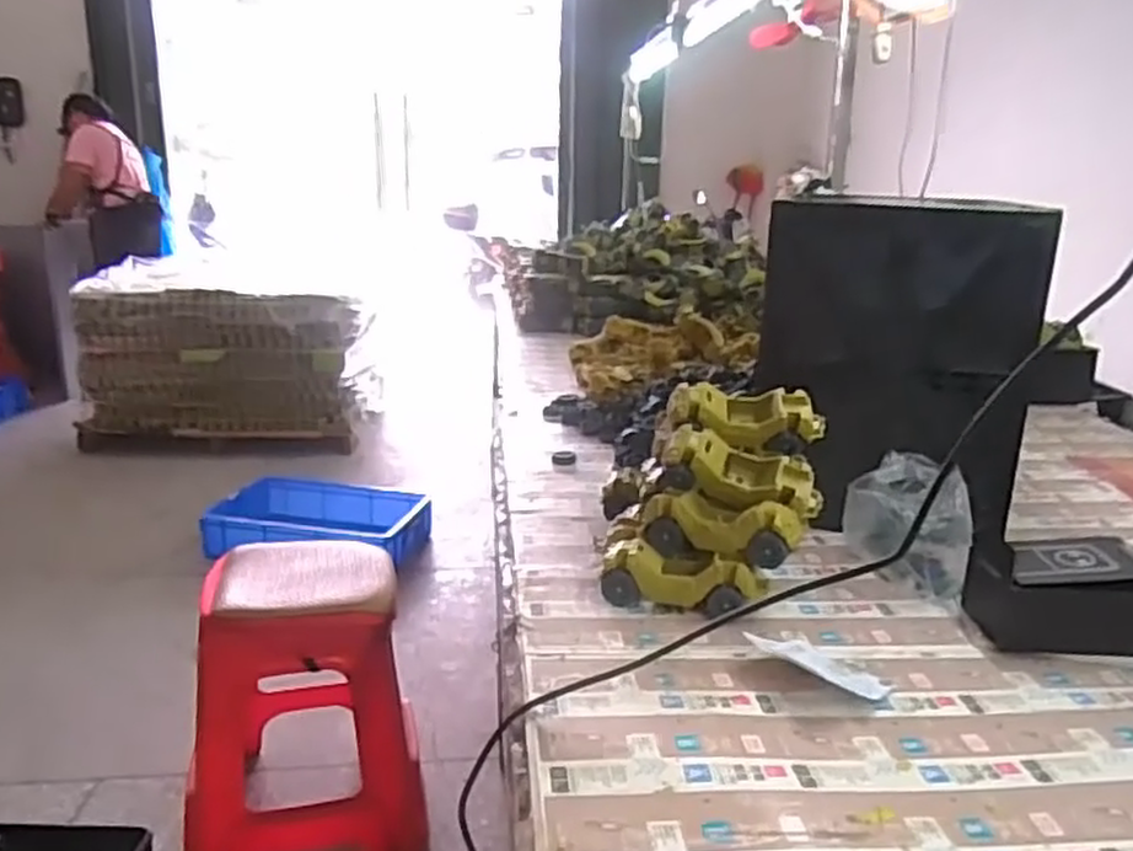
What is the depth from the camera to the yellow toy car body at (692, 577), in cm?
91.3
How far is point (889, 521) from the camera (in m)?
0.952
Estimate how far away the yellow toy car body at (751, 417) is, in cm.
99.4
